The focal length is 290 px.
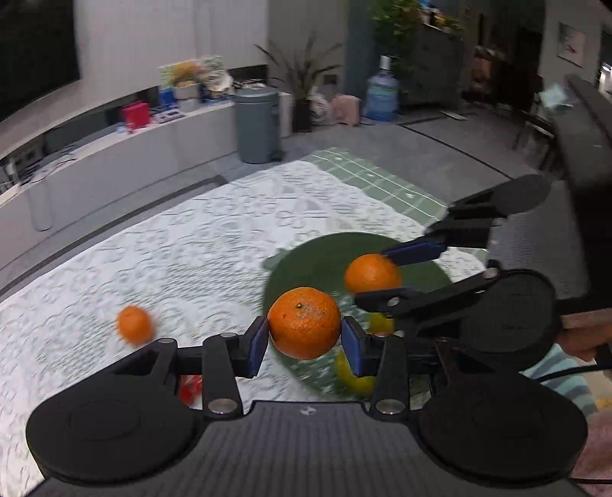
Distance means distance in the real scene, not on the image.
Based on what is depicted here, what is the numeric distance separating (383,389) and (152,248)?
43.5cm

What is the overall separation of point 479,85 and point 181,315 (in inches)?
201.59

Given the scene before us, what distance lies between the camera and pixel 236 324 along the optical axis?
0.32 metres

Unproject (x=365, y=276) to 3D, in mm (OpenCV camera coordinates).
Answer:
(42, 15, 206)

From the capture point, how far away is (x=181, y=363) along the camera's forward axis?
0.09m

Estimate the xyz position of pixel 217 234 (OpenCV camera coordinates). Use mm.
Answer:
(-142, -33, 432)

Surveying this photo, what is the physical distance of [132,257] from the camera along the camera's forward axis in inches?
15.46

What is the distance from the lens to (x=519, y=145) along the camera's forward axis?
2196mm

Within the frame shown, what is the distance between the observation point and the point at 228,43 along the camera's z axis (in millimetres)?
1342

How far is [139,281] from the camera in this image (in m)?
0.36

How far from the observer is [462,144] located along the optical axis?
1.94 m

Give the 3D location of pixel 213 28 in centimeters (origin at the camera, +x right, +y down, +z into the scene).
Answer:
(-55.9, -134.7, 121.9)

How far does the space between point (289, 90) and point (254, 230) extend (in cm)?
167.8

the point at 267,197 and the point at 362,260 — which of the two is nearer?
the point at 362,260

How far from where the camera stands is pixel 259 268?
0.38m

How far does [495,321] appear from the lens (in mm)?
100

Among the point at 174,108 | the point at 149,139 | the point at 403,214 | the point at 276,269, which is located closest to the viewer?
the point at 276,269

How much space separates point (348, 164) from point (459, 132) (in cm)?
227.6

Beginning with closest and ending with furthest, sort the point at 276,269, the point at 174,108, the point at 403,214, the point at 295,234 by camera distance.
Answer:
the point at 276,269 < the point at 295,234 < the point at 403,214 < the point at 174,108

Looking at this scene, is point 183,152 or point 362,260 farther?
point 183,152

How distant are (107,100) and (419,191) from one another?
1.59 m

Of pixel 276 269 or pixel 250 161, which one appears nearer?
pixel 276 269

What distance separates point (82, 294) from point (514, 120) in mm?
5147
